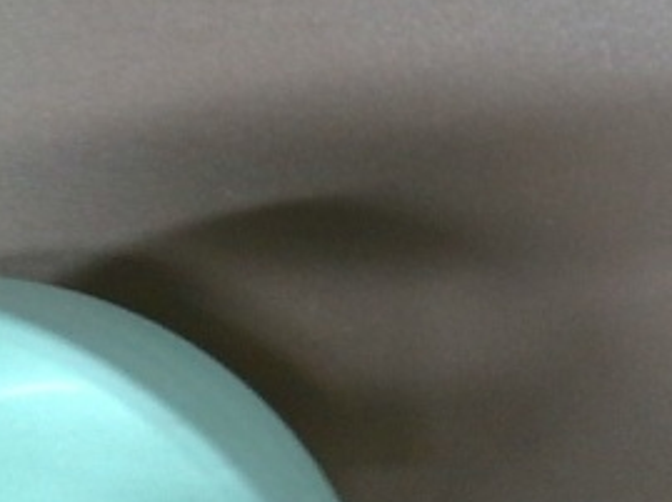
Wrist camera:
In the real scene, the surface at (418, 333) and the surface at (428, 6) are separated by 5 centimeters, point to point.
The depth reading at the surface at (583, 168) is 15 centimeters.
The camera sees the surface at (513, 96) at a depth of 15 centimeters.
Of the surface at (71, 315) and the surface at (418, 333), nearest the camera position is the surface at (71, 315).
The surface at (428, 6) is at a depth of 15 centimeters.
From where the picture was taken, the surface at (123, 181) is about 17 centimeters away.
